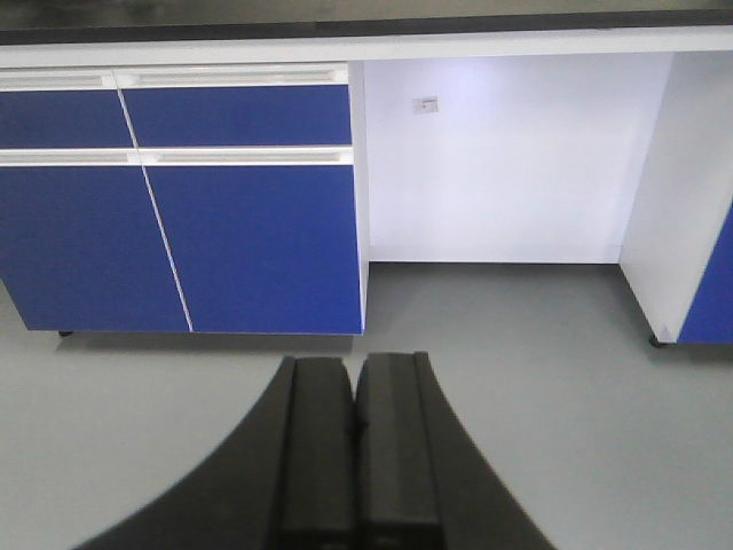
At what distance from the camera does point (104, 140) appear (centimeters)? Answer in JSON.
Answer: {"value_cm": 101.2}
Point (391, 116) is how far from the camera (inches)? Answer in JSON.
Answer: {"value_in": 51.9}
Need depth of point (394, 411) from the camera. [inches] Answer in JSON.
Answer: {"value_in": 3.8}
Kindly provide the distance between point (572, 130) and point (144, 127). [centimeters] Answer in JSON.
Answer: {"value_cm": 92.4}
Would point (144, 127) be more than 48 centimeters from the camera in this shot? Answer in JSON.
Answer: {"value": true}
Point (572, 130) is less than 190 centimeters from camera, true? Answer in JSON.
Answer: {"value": true}
